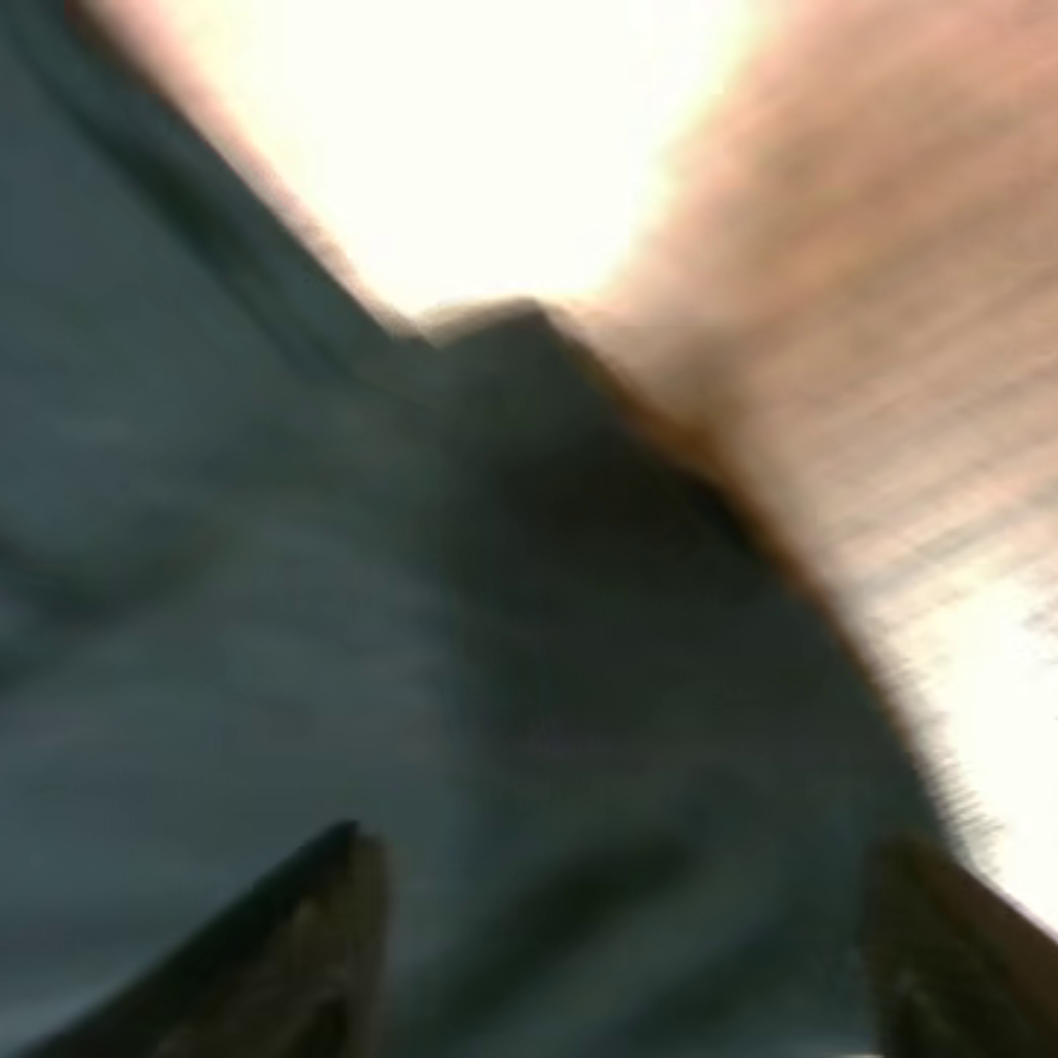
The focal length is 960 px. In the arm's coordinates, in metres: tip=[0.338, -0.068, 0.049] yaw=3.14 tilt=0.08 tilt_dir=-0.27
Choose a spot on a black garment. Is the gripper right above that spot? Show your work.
Black garment: at (189, 571)
Where the gripper would land: (649, 614)
Gap right in the image ≈ -0.071 m
Gap up in the image ≈ 0.004 m
Image right, in the arm's axes = (cos(yaw), sin(yaw)) = (cos(3.14), sin(3.14)) = (-1.000, 0.002)
Image up, in the arm's axes = (-sin(yaw), cos(yaw)) = (-0.002, -1.000)
Move = gap right * image right + gap up * image up = -0.071 * (-1.000, 0.002) + 0.004 * (-0.002, -1.000) = (0.071, -0.004) m
New position = tip + move = (0.338, -0.068) + (0.071, -0.004) = (0.409, -0.072) m
Length of the move = sqrt(0.071^2 + (-0.004)^2) = 0.071 m
Lined up (within 0.02 m)? 0.071 >= 0.02, so no
